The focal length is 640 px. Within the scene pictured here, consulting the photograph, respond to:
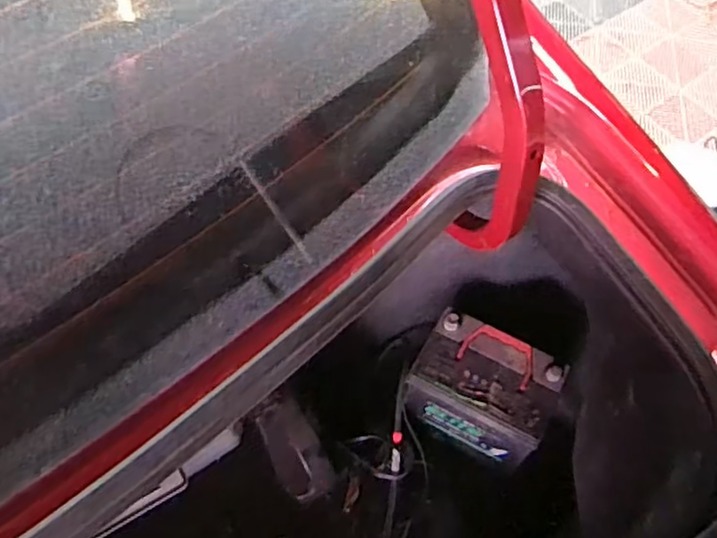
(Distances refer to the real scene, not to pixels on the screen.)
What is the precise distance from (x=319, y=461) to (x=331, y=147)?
0.561 metres

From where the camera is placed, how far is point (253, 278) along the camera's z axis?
440 mm

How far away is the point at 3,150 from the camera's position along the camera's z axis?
0.396 m

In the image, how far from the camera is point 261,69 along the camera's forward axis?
0.465 metres

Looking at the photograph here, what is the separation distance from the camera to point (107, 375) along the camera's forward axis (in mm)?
406

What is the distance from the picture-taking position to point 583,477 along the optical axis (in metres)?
0.675

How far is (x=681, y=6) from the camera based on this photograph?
246.9 cm

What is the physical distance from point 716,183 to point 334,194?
1781mm

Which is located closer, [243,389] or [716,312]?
[243,389]

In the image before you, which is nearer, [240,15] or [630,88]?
[240,15]

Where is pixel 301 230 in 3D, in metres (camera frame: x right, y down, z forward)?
(-0.040, -0.027, 0.453)

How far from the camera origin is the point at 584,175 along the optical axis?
1.811 ft

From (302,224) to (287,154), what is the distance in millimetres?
51

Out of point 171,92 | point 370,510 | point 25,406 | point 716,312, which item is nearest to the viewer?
point 25,406

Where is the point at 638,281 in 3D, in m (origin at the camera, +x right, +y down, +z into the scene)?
(0.218, 0.010, 0.485)

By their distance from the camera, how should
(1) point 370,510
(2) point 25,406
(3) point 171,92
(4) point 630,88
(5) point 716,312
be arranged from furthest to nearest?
(4) point 630,88 → (1) point 370,510 → (5) point 716,312 → (3) point 171,92 → (2) point 25,406

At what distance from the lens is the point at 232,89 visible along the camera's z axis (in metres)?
0.454

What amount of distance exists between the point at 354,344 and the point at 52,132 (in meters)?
0.745

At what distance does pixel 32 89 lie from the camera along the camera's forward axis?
0.407 metres

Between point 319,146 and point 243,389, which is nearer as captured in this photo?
point 243,389

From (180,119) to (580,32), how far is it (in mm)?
2056

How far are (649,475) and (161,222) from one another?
1.529ft

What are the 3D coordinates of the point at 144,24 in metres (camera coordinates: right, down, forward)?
(-0.141, -0.161, 0.434)
